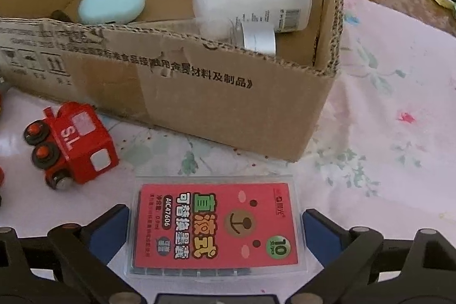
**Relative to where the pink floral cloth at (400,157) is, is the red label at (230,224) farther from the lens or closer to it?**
closer

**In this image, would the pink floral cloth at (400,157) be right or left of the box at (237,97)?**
right

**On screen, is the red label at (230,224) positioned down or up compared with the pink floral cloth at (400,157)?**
down

